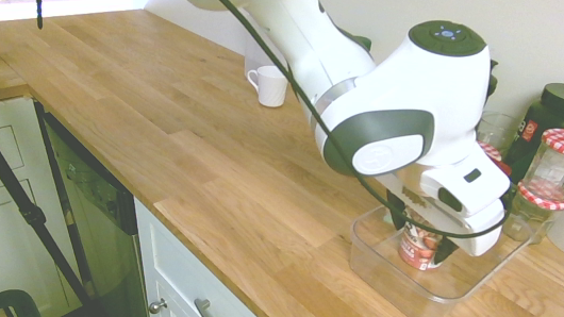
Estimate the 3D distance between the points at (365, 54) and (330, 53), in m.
0.04
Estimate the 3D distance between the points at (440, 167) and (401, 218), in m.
0.20
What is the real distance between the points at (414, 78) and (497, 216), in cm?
19.7
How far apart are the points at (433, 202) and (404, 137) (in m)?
0.17
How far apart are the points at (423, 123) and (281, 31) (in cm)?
16.5
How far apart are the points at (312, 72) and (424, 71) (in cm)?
12.3
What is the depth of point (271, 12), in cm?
39.3
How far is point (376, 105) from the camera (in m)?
0.38
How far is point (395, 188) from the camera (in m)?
0.57
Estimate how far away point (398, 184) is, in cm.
56.1
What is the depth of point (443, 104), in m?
0.38
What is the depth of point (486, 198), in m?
0.44
